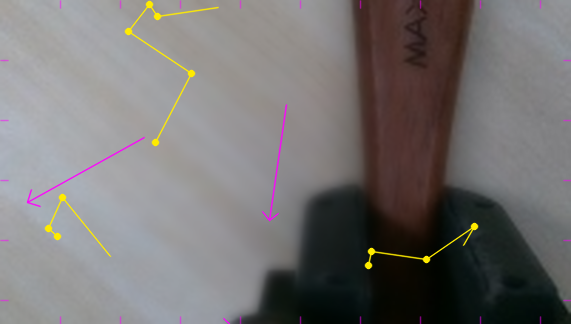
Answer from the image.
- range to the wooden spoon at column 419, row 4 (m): 0.082
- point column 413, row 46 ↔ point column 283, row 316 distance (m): 0.039
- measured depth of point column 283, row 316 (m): 0.068
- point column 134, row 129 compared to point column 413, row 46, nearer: point column 413, row 46
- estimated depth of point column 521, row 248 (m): 0.073
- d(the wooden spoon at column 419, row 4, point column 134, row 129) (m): 0.059
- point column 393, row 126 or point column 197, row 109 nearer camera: point column 393, row 126
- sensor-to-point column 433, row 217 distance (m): 0.083
